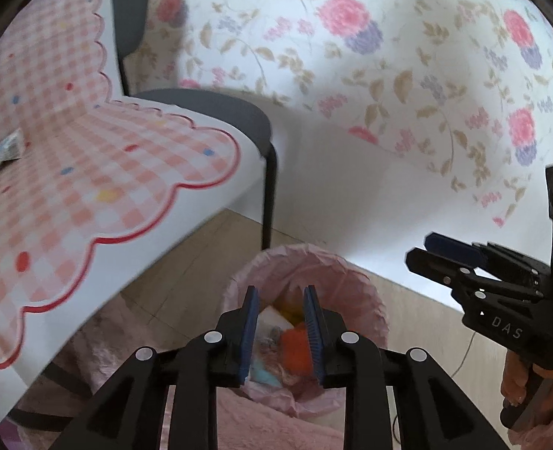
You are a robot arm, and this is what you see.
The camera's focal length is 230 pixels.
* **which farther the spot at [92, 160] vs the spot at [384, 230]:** The spot at [384, 230].
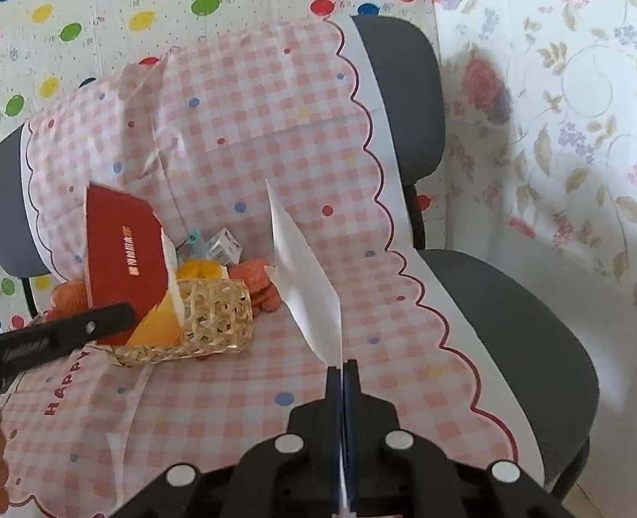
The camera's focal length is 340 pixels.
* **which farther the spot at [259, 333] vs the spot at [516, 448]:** The spot at [259, 333].
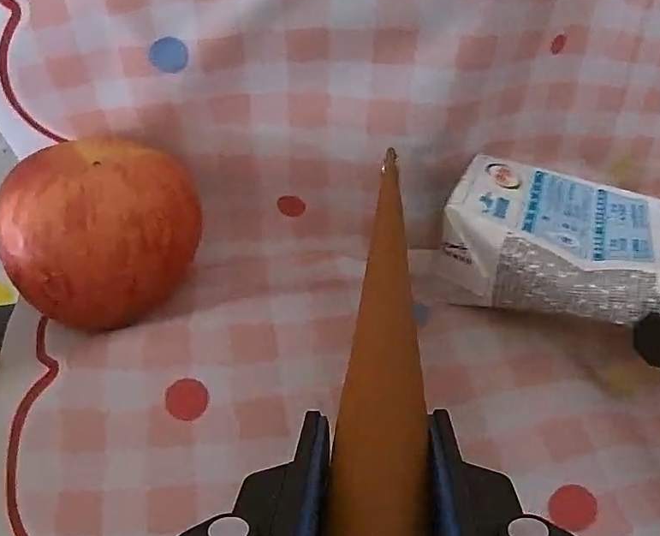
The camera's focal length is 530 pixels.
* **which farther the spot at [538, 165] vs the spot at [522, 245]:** The spot at [538, 165].
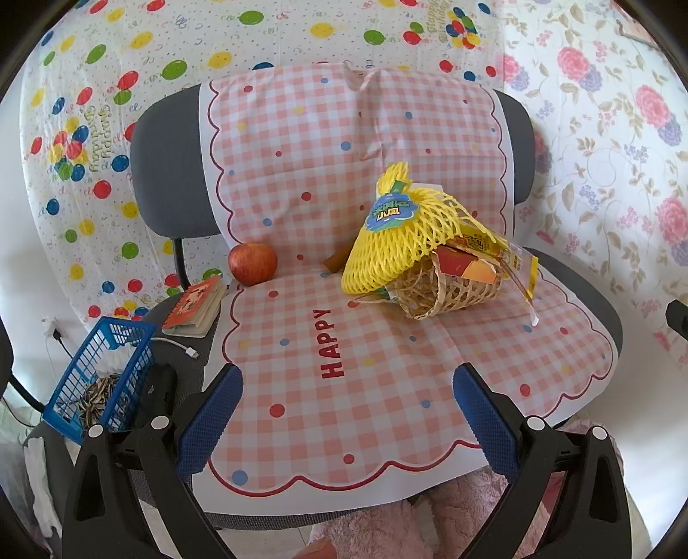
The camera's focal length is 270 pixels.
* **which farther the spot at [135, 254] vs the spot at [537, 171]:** The spot at [537, 171].
